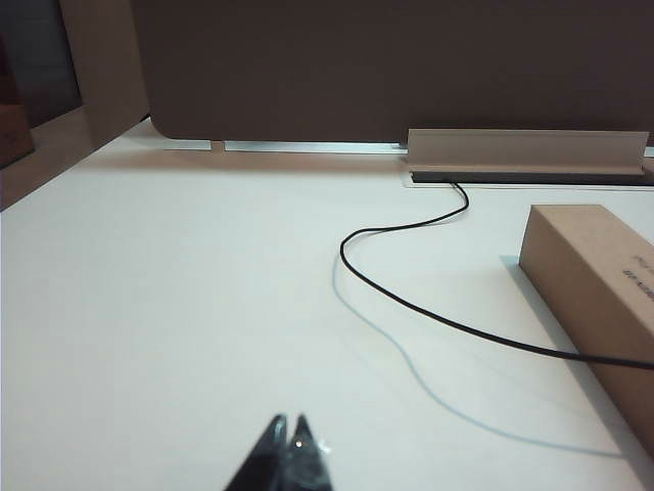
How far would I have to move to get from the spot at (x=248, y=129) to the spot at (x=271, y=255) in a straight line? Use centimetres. About 37.2 cm.
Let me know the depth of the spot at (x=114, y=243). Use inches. The spot at (x=114, y=243) sits about 19.9 in away.
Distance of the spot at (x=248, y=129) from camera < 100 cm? yes
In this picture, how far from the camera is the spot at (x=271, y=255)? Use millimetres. Depth: 485 mm.
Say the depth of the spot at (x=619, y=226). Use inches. 15.6 in, roughly.
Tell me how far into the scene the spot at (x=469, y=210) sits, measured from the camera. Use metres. Its depth is about 0.593 m.
